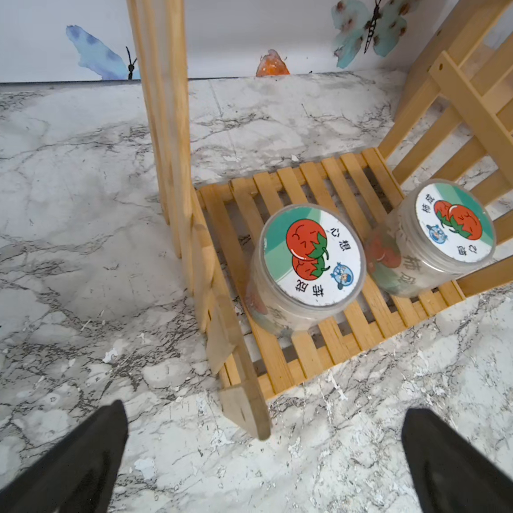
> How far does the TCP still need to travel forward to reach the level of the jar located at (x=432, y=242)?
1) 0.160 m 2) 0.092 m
1
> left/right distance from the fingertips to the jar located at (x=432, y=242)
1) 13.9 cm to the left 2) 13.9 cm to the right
2
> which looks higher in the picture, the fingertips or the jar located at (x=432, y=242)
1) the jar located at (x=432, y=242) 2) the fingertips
1
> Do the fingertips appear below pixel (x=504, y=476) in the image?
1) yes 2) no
2
